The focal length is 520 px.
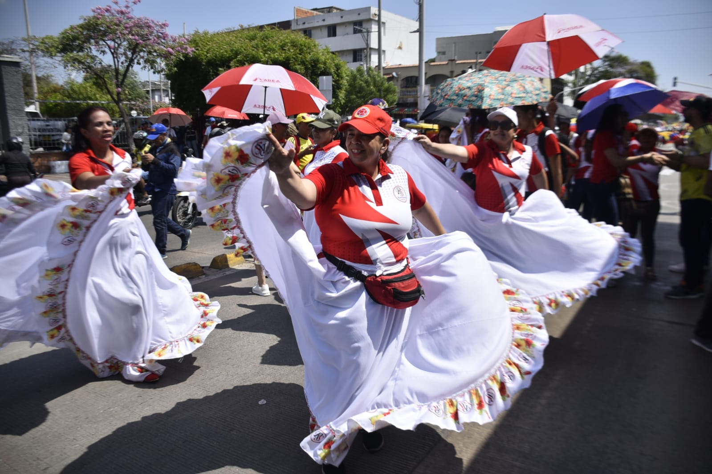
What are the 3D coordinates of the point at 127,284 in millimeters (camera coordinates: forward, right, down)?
(3826, -1693, 354)

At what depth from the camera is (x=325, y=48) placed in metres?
26.1

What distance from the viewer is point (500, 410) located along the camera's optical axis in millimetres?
2574

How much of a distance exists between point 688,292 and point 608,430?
10.7 feet

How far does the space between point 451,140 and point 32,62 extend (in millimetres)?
26289

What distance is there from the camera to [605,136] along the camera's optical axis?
19.4 ft

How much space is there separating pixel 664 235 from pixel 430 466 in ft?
25.0

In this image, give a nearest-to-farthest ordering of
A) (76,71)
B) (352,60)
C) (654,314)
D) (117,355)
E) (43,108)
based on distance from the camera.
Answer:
(117,355)
(654,314)
(76,71)
(43,108)
(352,60)

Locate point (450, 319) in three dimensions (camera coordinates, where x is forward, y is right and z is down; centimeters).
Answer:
(278, 51, 44)

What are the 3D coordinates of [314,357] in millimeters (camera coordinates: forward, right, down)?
(2783, -223, 650)

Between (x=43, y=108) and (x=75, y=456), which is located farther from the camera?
(x=43, y=108)

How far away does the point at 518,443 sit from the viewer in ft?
10.2

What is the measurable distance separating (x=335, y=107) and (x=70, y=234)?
24703 millimetres

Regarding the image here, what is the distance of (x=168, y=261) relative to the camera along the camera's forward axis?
7.68m

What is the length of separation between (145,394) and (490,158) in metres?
3.27

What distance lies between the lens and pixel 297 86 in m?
6.20

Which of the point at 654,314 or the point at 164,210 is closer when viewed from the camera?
the point at 654,314

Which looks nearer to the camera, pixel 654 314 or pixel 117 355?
pixel 117 355

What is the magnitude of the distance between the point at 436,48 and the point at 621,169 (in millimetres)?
52282

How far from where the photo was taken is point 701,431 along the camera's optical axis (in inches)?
126

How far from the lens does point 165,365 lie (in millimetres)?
4230

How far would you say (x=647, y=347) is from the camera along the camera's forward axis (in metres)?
4.45

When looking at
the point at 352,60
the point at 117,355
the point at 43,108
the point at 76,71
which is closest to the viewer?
the point at 117,355
